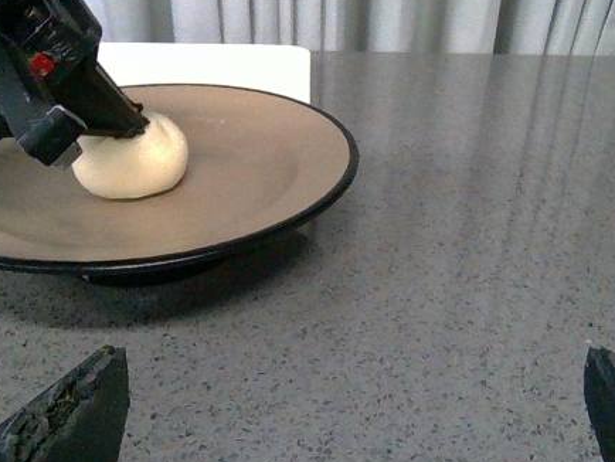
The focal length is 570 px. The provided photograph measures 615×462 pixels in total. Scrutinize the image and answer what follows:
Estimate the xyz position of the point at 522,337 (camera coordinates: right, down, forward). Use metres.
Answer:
(0.091, 0.045, 0.239)

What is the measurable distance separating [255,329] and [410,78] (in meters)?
0.438

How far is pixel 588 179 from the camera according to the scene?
0.384 m

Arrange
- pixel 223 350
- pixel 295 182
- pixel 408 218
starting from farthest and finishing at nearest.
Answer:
1. pixel 408 218
2. pixel 295 182
3. pixel 223 350

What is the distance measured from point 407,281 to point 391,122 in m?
0.233

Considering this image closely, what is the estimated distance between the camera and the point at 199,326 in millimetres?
239

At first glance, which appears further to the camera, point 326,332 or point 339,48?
point 339,48

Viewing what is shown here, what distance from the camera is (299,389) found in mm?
210

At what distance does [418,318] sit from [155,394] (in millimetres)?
115

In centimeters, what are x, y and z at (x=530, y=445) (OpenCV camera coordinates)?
(7.5, 7.2, 18.9)

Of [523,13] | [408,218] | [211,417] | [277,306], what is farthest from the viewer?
[523,13]

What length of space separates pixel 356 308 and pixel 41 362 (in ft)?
0.433

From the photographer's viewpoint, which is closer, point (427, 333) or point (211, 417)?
point (211, 417)

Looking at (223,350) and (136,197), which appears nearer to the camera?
(223,350)

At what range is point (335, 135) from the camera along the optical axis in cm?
30.9

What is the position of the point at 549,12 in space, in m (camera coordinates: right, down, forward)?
(0.289, -0.262, 0.678)

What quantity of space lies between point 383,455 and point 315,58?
553mm

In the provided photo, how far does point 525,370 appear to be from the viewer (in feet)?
0.727

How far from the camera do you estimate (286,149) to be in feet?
1.059

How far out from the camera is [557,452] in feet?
0.614

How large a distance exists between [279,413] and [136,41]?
2.052ft

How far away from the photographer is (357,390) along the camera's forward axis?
0.688 ft

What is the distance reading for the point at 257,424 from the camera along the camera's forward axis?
19.4cm
